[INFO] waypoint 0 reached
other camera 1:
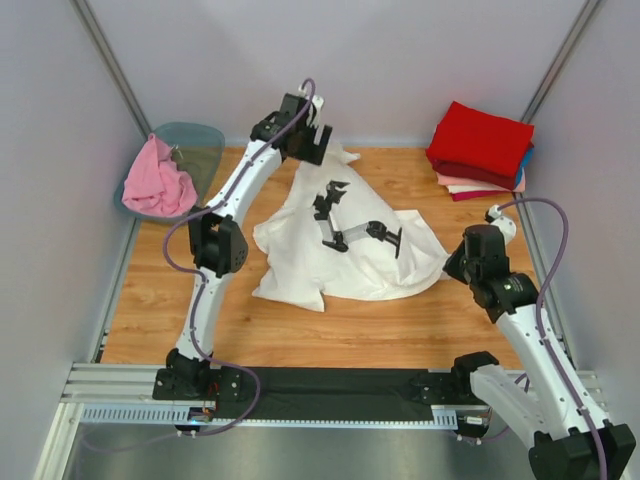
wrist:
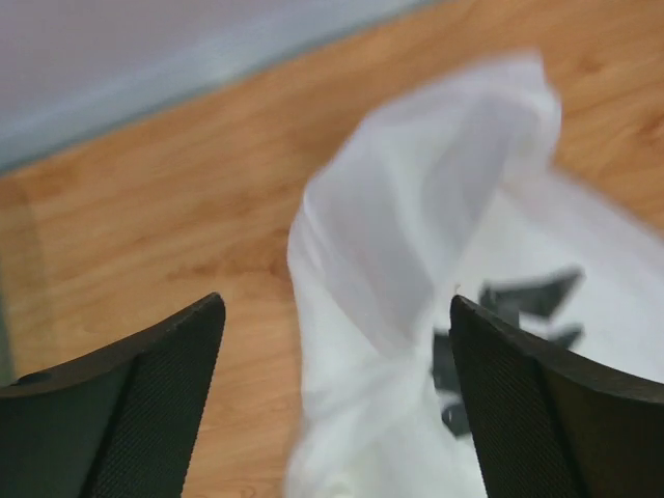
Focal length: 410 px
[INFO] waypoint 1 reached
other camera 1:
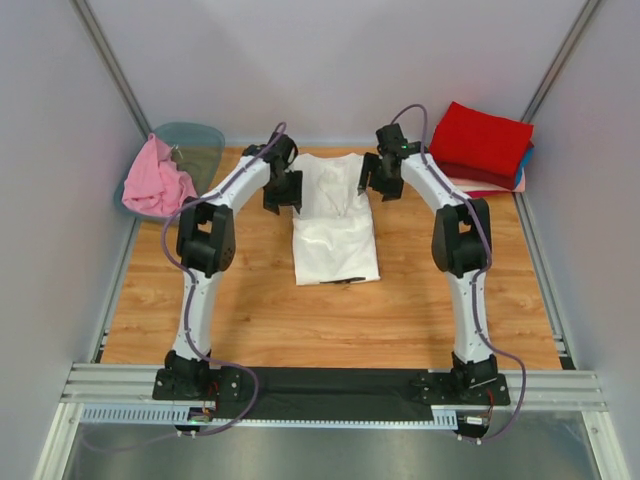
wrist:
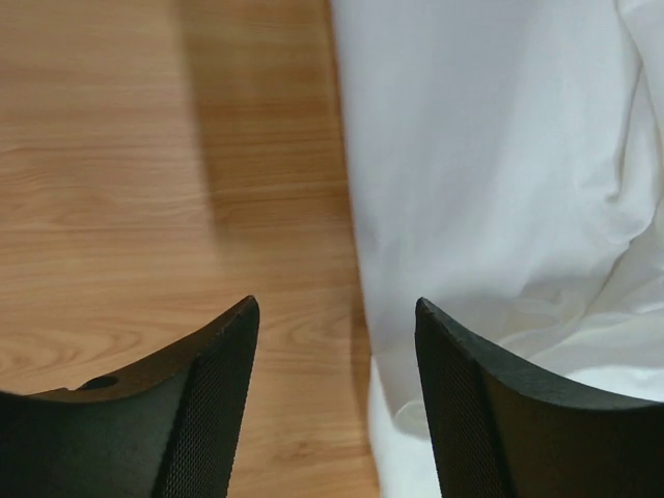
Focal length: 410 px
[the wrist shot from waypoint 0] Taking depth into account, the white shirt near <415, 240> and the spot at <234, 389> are 19.2 centimeters apart.
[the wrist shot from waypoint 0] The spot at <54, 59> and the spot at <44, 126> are 8.2 centimeters apart.
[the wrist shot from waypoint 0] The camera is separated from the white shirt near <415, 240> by 32.0 centimeters.
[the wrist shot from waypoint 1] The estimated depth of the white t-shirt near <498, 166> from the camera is 16.7 centimeters.
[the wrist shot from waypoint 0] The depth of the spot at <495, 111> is 31.1 centimeters.
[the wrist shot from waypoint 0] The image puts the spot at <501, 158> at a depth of 31.3 centimeters.
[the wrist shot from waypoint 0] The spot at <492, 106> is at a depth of 31.0 centimeters.
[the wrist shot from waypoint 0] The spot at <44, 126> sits 33.5 centimeters from the camera.
